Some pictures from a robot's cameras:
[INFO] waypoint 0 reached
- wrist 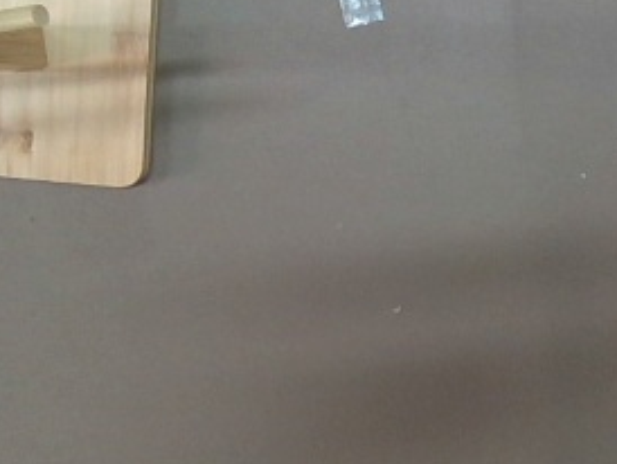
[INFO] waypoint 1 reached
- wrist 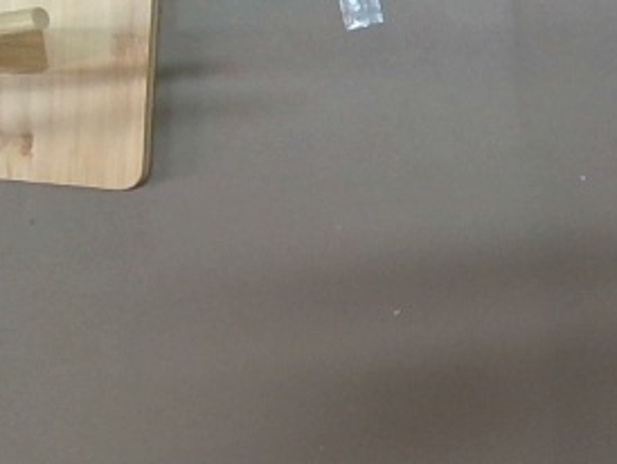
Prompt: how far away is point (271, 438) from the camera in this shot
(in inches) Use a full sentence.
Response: From the lens, point (271, 438) is about 23.0 inches away.

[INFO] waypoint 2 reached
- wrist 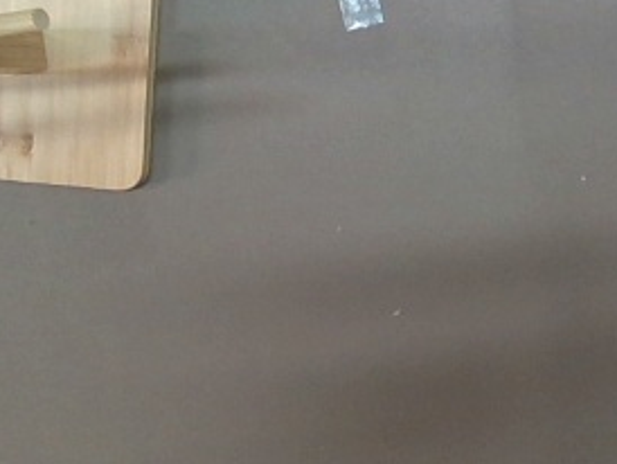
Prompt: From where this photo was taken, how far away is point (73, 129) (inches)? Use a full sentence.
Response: Point (73, 129) is at a depth of 22.4 inches.

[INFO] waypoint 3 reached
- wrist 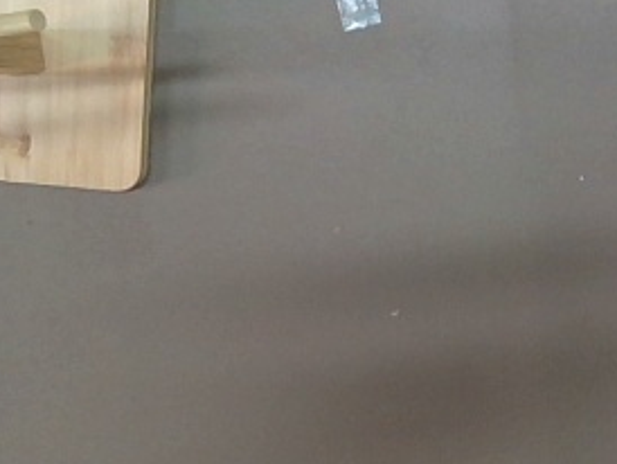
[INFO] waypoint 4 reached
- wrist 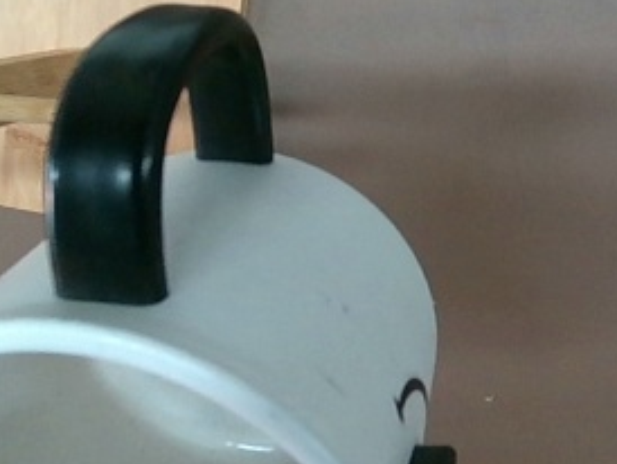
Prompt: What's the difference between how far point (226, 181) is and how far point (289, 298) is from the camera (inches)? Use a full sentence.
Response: Taking point (289, 298) as the reference, point (226, 181) is farther away by 1.0 inches.

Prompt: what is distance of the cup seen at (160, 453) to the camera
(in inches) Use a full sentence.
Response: The cup seen at (160, 453) appears at a camera distance of 8.5 inches.

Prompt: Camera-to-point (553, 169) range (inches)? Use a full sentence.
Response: Seen from the camera, point (553, 169) lies at a depth of 17.6 inches.

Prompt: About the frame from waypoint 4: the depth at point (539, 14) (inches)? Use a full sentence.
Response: The scene depth at point (539, 14) is 16.8 inches.

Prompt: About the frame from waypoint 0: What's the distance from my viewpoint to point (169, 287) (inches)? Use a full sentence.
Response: The distance from the camera to point (169, 287) comes out to 22.9 inches.

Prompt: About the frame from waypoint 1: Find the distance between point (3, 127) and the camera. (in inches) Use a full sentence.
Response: The camera is separated from point (3, 127) by 22.7 inches.

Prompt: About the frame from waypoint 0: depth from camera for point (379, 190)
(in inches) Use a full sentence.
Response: Point (379, 190) sits 21.5 inches from the camera.

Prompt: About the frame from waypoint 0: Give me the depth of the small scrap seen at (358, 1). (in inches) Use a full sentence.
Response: Relative to the camera, the small scrap seen at (358, 1) sits at a depth of 20.8 inches.

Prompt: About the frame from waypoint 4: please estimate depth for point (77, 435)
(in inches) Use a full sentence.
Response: The distance between the lens and point (77, 435) is 7.8 inches.

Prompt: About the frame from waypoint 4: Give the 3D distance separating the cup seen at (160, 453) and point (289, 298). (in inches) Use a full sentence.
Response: The cup seen at (160, 453) and point (289, 298) are 3.6 inches apart.

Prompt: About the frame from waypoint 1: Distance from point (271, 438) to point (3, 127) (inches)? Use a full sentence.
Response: The distance from point (3, 127) to point (271, 438) is 10.2 inches.

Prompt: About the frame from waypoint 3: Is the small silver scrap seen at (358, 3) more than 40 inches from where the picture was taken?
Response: Nope

